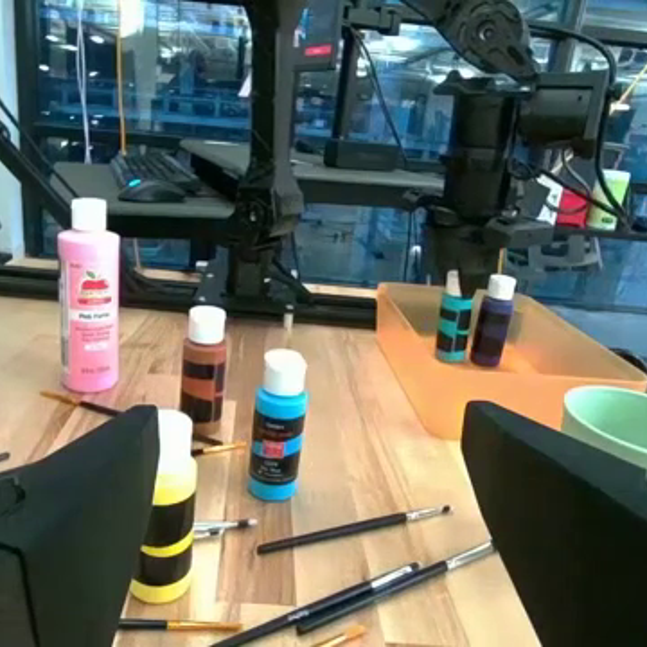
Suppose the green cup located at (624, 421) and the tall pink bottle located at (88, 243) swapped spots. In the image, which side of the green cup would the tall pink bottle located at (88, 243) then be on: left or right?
Right.
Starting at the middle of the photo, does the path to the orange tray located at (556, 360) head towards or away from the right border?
Towards.
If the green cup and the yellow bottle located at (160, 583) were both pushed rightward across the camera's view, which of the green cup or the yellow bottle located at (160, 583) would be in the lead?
The green cup.
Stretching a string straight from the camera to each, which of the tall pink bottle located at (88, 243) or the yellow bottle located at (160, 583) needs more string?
The tall pink bottle.
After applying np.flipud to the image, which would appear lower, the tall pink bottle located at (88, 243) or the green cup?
The tall pink bottle.
